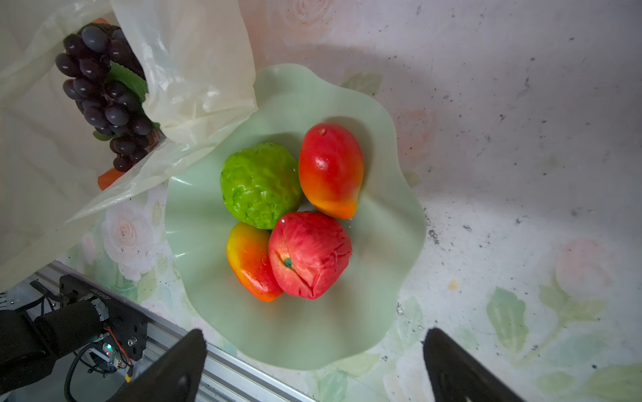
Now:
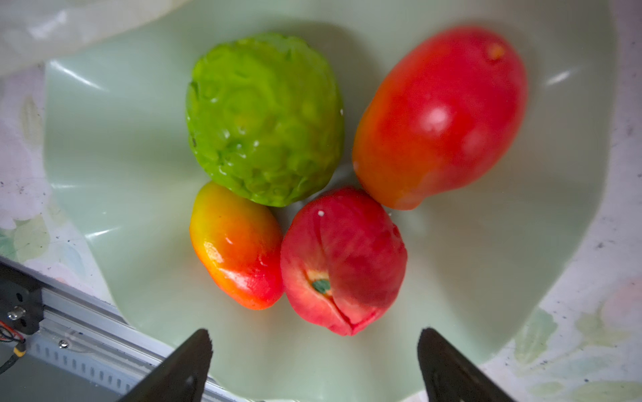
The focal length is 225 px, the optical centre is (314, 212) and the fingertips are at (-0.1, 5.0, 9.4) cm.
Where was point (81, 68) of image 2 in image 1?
[182, 177]
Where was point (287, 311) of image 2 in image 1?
[287, 305]
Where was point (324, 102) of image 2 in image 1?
[276, 166]
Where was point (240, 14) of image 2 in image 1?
[242, 140]
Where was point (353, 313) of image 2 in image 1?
[306, 276]
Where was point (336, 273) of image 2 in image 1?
[292, 251]
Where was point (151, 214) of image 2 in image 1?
[207, 244]
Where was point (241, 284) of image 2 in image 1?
[253, 279]
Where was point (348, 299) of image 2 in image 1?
[301, 266]
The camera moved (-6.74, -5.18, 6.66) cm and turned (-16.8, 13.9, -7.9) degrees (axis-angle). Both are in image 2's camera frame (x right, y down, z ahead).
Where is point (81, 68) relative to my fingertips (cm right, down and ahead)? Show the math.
Same point in image 1: (182, 177)
Lens distortion: small, but non-square pixels can throw off triangulation
Depth by eye: about 8.8 cm
Right of the camera: about -9.1 cm
Down from the camera: about -5.3 cm
Offset = (right, down, depth) - fingertips = (-9.1, -5.3, 8.8) - (-0.1, 5.0, 9.4) = (-9.0, -10.3, -0.6) cm
Between the fingers? no
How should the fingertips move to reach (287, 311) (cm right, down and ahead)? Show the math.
Same point in image 1: (287, 305)
Lens distortion: small
With the camera's turn undone = (287, 305) rotated by (16.8, -13.9, 7.9) degrees = (224, 229)
Disparity in y = 229 - 311 = -82 px
Pixels from centre = 229 - 212 = 17 px
Depth = (focal length * move down - pixels from centre * move ahead) / disparity = (225 * (-5.18) - 17 * 6.66) / (-82) = (-1165.5 - 113.22) / (-82) = -1278.72 / (-82) = 15.6 cm
Right of the camera: about -1.9 cm
Down from the camera: about 6.3 cm
Offset = (right, down, depth) - fingertips = (-1.9, 6.3, 15.6) - (-0.1, 5.0, 9.4) = (-1.8, 1.3, 6.2) cm
Between the fingers? no
